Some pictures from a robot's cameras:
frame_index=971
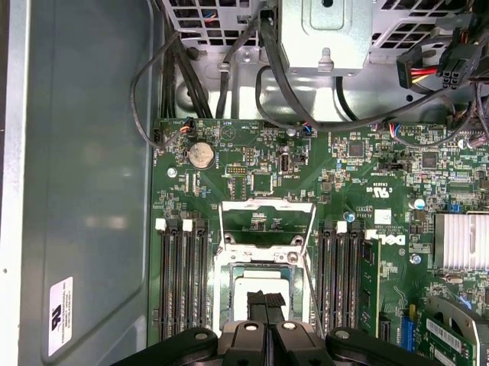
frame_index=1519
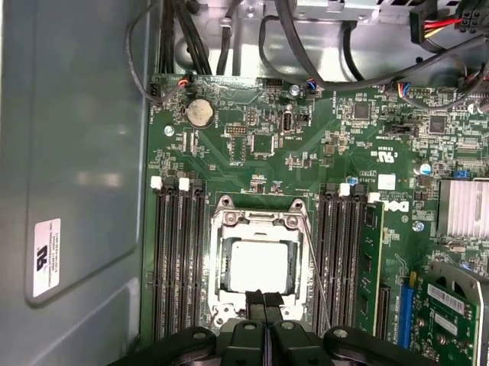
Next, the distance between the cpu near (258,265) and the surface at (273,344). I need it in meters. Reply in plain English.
roughly 0.118 m

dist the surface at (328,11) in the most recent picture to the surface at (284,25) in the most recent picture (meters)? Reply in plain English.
approx 0.024 m

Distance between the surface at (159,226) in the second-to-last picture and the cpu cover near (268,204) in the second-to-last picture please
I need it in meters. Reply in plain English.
Around 0.084 m.

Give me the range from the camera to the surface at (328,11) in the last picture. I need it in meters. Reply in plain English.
Roughly 0.153 m.

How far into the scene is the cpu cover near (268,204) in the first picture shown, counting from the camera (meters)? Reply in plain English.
It's 0.239 m away.

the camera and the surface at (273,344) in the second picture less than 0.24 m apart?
yes

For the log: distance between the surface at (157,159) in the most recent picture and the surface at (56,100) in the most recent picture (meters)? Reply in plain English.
Approximately 0.110 m.

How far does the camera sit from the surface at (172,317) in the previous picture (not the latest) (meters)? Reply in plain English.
0.239 m from the camera.

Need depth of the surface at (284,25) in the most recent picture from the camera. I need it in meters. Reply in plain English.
Approximately 0.164 m.

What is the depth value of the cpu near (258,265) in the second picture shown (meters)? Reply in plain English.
The cpu near (258,265) in the second picture shown sits about 0.225 m away.

